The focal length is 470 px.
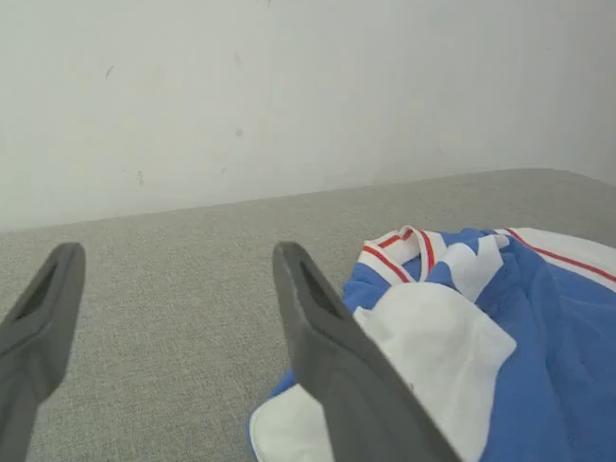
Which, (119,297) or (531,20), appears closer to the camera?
(119,297)

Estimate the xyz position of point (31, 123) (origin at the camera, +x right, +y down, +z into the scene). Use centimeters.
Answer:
(-29.4, -11.4, 44.5)

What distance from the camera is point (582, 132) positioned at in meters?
0.879

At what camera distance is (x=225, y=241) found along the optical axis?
1.305 ft

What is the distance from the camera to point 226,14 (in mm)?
491

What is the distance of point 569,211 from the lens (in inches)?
21.55

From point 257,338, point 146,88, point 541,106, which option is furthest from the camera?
point 541,106

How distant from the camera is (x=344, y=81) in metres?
0.608

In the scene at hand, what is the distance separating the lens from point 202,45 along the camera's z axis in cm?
49.6

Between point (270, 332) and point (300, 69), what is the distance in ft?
1.237

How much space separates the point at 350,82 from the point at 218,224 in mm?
295

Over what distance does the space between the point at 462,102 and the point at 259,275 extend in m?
0.497

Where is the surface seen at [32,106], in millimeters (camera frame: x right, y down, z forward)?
(-288, -131, 437)

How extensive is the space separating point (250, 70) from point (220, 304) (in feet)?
1.075

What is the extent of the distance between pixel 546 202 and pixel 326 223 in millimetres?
259

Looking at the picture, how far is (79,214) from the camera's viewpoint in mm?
523

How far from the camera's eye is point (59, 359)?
0.078m

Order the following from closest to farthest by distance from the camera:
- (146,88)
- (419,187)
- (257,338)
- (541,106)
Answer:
(257,338), (146,88), (419,187), (541,106)

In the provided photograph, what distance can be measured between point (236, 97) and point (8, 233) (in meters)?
0.300

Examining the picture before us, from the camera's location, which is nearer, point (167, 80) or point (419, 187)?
point (167, 80)

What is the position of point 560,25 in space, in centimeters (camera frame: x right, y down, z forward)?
(35.9, -29.6, 73.4)

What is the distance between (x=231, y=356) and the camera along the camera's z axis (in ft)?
0.896

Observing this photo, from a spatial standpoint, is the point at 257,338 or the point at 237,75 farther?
the point at 237,75
